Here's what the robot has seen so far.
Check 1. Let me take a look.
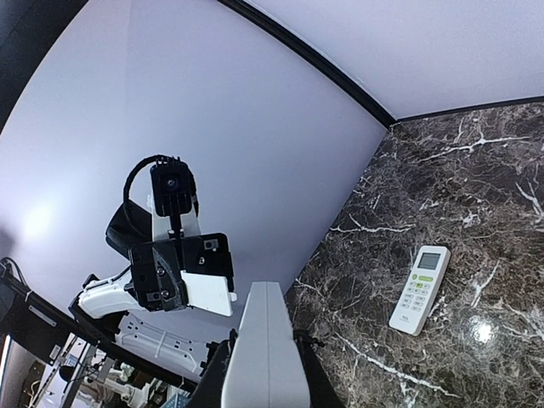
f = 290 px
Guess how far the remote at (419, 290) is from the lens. 14.6 inches
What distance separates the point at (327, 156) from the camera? 30.6 inches
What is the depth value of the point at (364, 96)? 29.9 inches
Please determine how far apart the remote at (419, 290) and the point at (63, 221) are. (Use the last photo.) 31.9 inches
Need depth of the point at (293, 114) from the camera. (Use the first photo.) 29.4 inches
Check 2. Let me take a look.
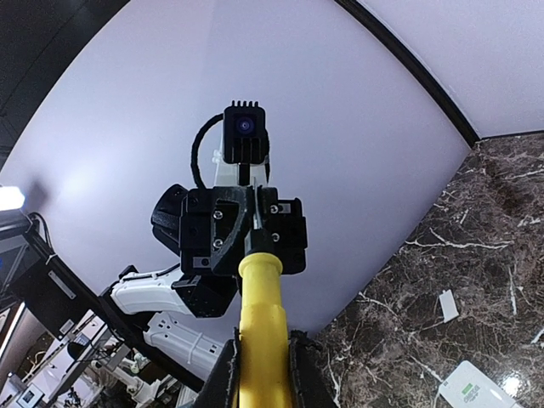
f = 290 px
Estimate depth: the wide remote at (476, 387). 9.1 inches
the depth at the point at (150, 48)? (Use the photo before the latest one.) 25.5 inches
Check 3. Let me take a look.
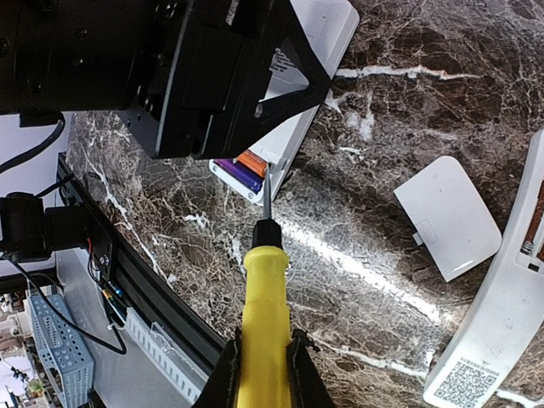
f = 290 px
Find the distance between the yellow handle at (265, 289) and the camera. 4.0 inches
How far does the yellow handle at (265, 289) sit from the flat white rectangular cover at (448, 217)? 3.6 inches
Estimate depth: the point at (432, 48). 4.8 inches
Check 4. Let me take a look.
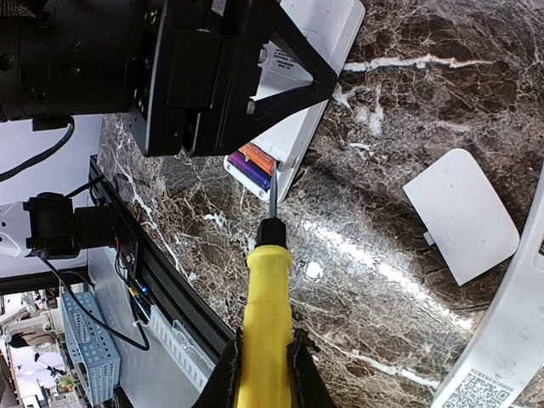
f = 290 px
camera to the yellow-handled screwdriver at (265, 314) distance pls 3.7 inches
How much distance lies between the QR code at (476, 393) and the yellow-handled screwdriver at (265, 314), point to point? 4.3 inches
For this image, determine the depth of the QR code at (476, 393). 3.5 inches
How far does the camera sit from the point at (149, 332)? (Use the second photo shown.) 18.0 inches
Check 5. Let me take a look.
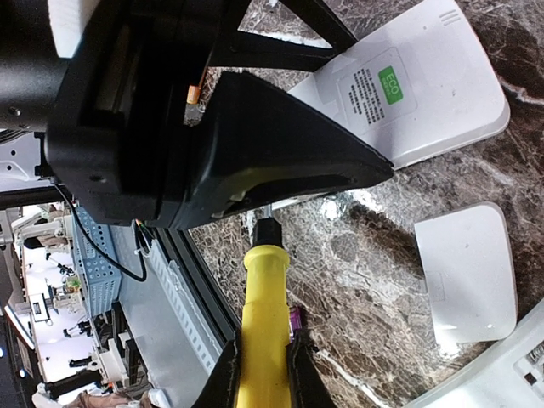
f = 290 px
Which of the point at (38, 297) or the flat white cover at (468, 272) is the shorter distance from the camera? the flat white cover at (468, 272)
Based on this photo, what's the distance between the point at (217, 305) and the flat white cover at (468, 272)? 8.5 inches
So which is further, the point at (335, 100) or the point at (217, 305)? the point at (217, 305)
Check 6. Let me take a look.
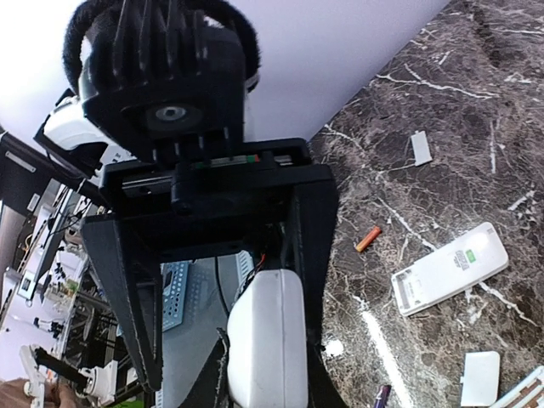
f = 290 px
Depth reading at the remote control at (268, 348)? 2.8 inches
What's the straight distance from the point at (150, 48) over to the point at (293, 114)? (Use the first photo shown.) 16.6 inches
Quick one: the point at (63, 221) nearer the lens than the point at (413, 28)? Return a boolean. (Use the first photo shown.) false
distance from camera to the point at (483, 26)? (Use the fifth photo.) 3.0 inches
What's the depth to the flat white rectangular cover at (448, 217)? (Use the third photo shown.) 4.7 inches
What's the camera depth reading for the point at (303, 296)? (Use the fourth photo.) 7.1 inches
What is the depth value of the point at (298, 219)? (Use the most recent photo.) 4.5 inches
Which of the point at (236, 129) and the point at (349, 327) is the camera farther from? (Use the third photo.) the point at (349, 327)
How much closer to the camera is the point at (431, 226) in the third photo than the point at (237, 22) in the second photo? 19.3 inches
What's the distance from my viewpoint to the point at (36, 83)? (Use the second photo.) 80.6 inches
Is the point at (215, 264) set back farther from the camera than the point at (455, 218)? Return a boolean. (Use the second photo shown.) false
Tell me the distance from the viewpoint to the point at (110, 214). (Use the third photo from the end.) 15.1 inches
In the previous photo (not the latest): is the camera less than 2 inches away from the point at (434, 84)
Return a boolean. false
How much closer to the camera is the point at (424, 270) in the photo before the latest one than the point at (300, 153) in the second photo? 21.5 inches
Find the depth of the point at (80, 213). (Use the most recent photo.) 30.9 inches
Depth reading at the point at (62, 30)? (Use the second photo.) 79.9 inches
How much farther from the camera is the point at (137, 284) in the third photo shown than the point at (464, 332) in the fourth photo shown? 7.6 inches
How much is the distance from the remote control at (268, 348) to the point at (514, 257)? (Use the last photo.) 11.8 inches
